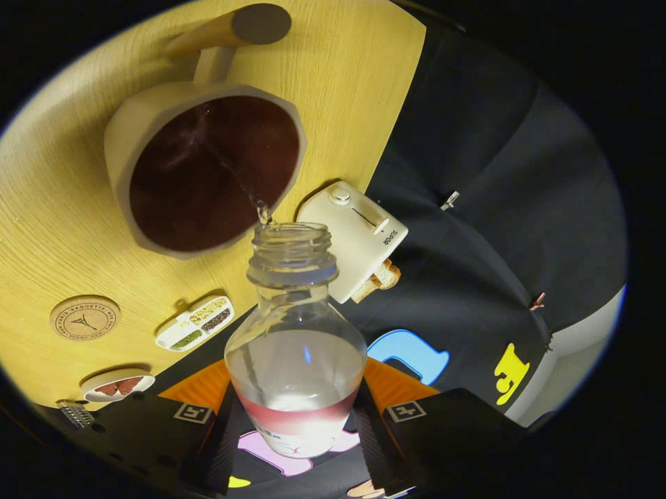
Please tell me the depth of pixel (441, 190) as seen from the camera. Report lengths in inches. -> approximately 35.5 inches
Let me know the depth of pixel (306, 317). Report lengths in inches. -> approximately 3.3 inches
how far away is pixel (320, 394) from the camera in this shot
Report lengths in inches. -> approximately 2.9 inches
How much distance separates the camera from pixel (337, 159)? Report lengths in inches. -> approximately 14.0 inches
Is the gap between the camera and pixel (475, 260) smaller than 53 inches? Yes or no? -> yes
